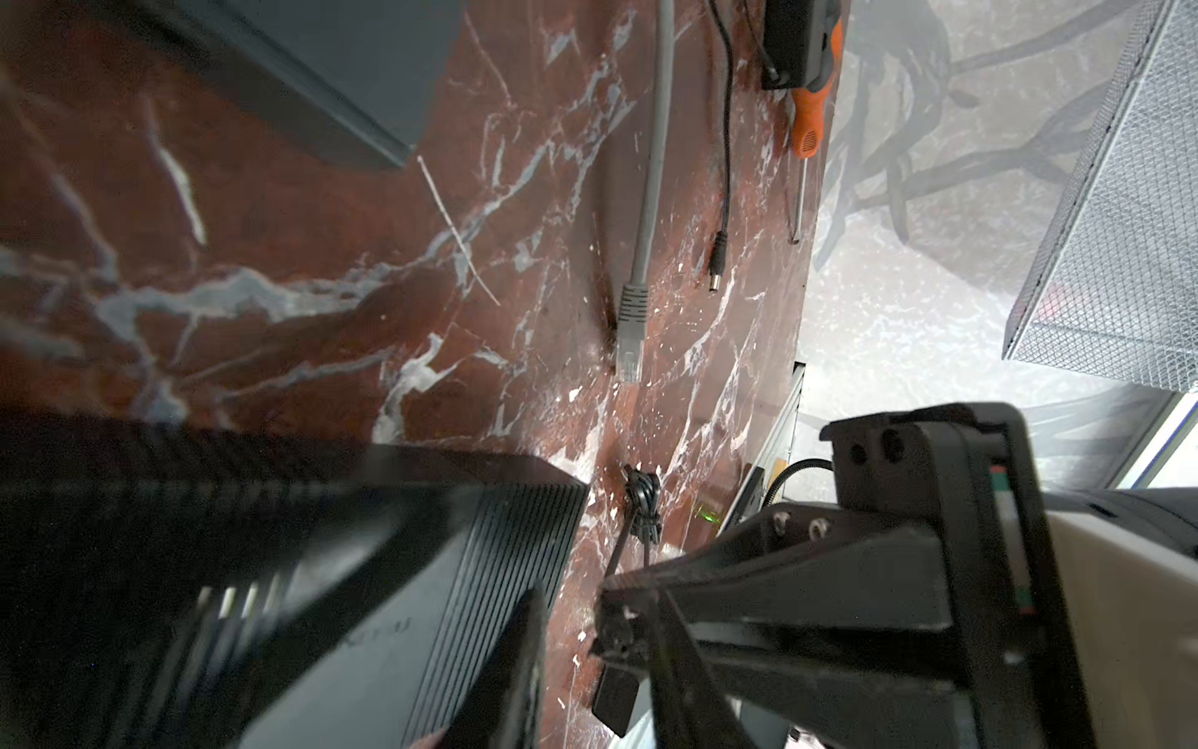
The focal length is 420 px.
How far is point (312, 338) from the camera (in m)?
0.090
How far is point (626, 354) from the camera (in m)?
0.185
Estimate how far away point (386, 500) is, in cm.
8.4
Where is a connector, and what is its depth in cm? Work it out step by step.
Position in the image: (634, 300)
Edges: (628, 382), (634, 284)
Size in pixels = sqrt((634 - 628)^2 + (382 - 284)^2) = 98 px
True size ≈ 4.2 cm
Distance = focal length * true size / size in pixels = 420 * 4.2 / 98 = 18.0 cm
